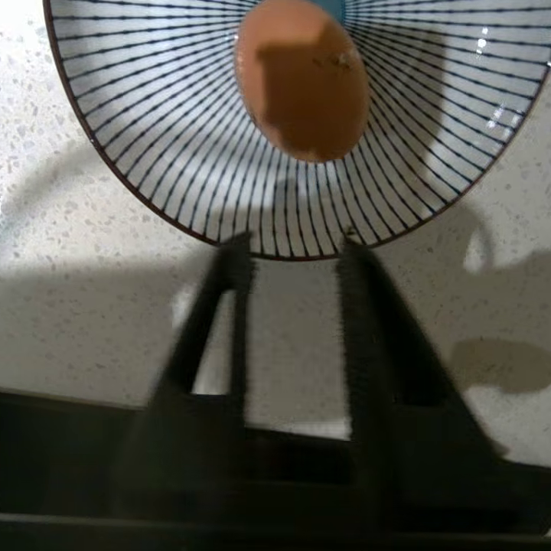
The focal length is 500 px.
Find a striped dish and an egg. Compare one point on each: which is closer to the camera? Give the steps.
Striped dish: at (123, 154), depth ~ 18.3 cm
Egg: at (301, 91), depth ~ 15.9 cm
Depths: 15.9 < 18.3
Answer: egg
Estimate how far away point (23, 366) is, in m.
0.235
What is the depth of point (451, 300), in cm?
25.9
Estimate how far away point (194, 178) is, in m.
0.201
